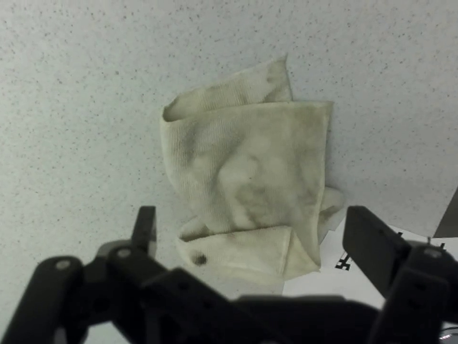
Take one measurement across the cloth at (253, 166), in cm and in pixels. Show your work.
True span: about 20.7 cm
Edge pixels: (239, 72), (271, 282)
Span in the image = sqrt((271 - 239)^2 + (282 - 72)^2) = 212 px
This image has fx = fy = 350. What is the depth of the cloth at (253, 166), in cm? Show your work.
Depth = focal length * true span / span in the image = 350 * 20.7 / 212 = 34.2 cm
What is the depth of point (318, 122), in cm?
31.4
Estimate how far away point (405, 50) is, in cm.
29.5
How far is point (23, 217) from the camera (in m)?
0.359
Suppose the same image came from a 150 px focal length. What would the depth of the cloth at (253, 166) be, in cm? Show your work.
Depth = focal length * true span / span in the image = 150 * 20.7 / 212 = 14.6 cm
